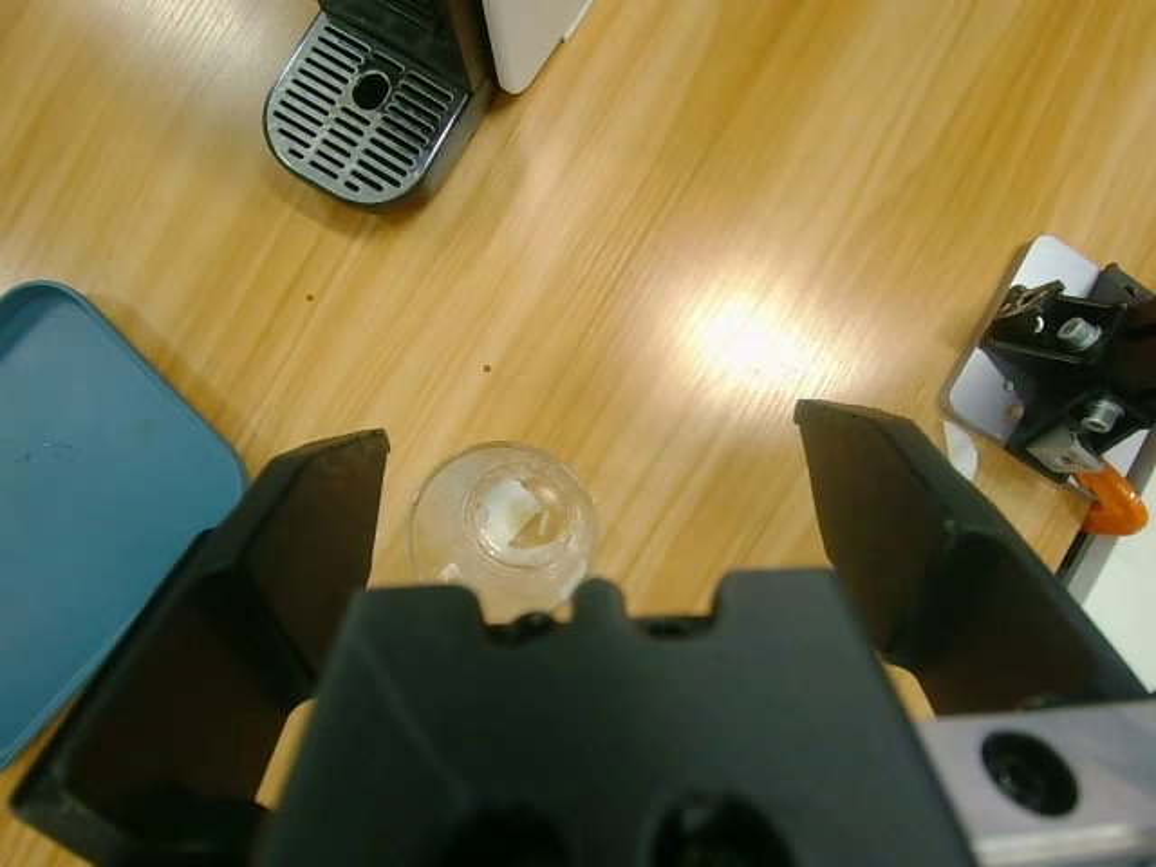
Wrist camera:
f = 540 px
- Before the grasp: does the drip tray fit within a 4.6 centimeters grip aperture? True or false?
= False
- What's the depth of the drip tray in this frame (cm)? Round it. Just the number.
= 26
